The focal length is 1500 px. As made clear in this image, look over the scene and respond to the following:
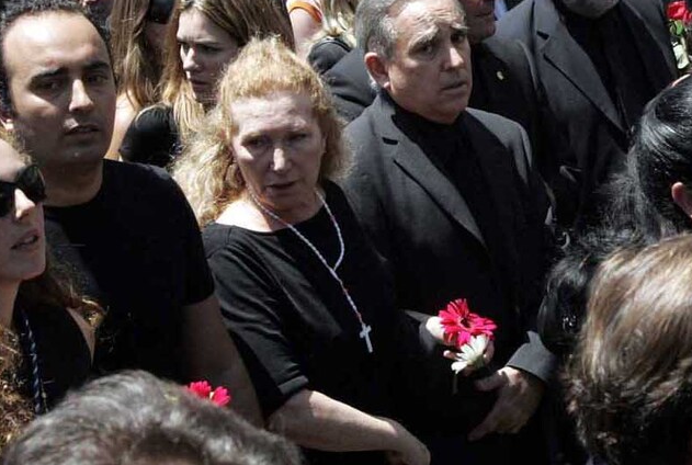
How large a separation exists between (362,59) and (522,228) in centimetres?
93

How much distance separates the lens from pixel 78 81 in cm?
386

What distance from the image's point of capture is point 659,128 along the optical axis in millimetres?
3581

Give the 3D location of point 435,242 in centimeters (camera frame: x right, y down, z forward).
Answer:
(26, 3, 432)

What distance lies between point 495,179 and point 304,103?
0.73 m

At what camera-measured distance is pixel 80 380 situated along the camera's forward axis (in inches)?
131

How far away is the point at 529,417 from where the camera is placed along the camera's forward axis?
14.0 ft

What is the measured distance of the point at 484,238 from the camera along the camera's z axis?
437 cm

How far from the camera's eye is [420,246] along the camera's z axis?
170 inches

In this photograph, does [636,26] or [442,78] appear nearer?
[442,78]

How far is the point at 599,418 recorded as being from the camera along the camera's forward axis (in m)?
2.32

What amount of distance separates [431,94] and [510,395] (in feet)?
3.06

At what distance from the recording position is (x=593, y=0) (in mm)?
5431

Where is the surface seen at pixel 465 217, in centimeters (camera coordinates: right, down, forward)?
(35, -4, 433)

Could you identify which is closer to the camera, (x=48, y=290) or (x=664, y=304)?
(x=664, y=304)

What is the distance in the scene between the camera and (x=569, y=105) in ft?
17.1

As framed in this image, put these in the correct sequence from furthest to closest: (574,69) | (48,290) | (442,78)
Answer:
(574,69), (442,78), (48,290)

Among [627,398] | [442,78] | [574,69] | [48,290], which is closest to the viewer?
[627,398]

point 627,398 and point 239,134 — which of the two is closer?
point 627,398

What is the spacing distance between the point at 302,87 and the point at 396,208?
1.76 feet

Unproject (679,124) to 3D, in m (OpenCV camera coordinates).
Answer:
(0.80, -0.26, 3.55)

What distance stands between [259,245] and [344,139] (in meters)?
0.47

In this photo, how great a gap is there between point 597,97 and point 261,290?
6.03 ft
